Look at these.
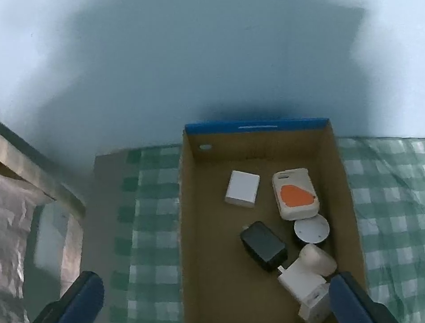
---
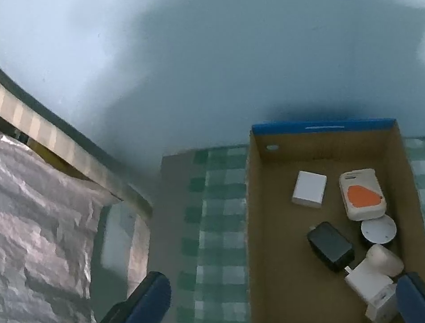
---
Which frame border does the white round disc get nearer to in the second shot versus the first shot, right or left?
right

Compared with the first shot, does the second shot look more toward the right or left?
left

